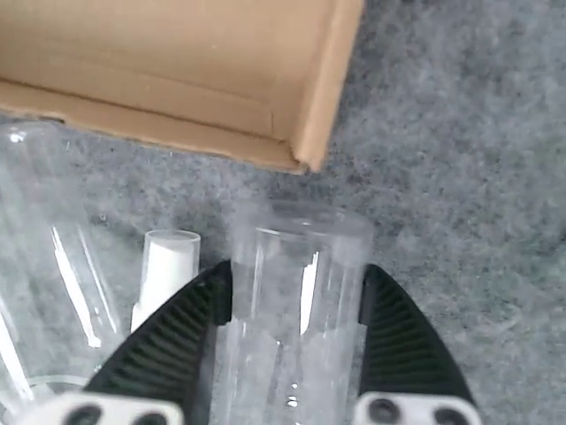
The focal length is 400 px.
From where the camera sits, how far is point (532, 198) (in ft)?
0.461

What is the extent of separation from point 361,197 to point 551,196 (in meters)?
0.066

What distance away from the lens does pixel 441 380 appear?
8.5 centimetres

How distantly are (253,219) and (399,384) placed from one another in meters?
0.077

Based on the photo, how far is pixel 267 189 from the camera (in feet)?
0.472

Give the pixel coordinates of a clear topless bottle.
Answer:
(298, 320)

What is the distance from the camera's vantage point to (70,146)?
143mm

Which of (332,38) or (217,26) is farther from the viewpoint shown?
(217,26)

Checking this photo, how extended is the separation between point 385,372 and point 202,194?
88 millimetres

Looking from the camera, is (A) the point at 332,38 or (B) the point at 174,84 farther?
(B) the point at 174,84

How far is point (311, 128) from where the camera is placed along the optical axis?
0.075m

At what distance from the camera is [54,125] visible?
0.465 ft

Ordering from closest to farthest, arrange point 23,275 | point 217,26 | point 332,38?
point 332,38
point 217,26
point 23,275

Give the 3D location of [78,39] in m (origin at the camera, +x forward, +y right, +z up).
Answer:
(0.133, -0.071, 0.058)

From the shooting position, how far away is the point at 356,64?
133mm

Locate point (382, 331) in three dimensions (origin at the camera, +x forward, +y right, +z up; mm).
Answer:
(102, 23, -30)

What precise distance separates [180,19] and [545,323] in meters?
0.169

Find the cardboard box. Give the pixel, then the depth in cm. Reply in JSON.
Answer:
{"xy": [178, 80], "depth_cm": 13.4}

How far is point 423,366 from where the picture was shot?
0.089 m
